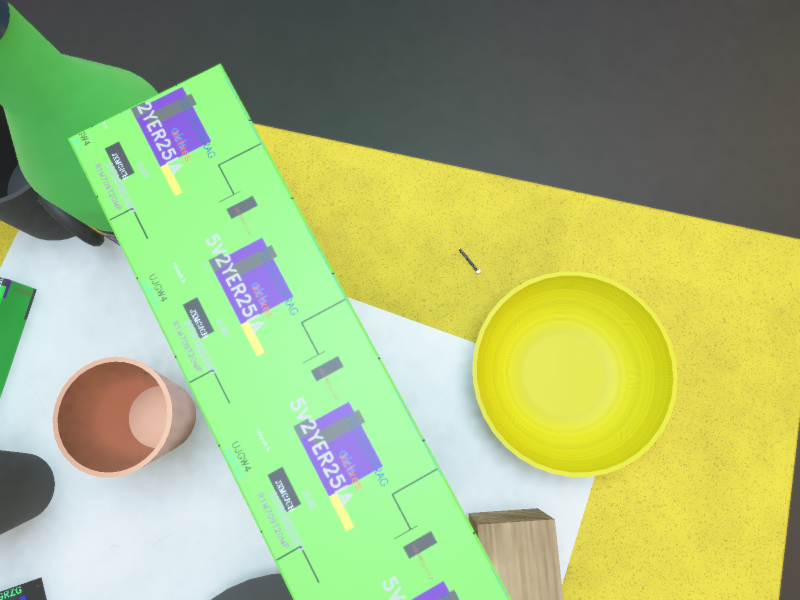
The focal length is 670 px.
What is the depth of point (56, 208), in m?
0.43
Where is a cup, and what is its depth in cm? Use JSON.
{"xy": [120, 417], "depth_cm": 47.0}
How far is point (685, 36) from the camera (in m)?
1.56
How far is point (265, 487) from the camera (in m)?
0.20
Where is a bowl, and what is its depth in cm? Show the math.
Location: (574, 374)
Edges: (500, 300), (648, 448)
Apparent size = sqrt((648 - 500)^2 + (448 - 300)^2) = 209 px
Real size ≈ 14.0 cm
Distance from the camera = focal length * real size / apparent size = 670 * 14.0 / 209 = 44.9 cm
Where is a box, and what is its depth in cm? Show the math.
Location: (278, 355)
Edges: (203, 415), (363, 328)
Apparent size = sqrt((363 - 203)^2 + (415 - 328)^2) = 182 px
Real size ≈ 5.5 cm
Distance from the camera = focal length * real size / apparent size = 670 * 5.5 / 182 = 20.2 cm
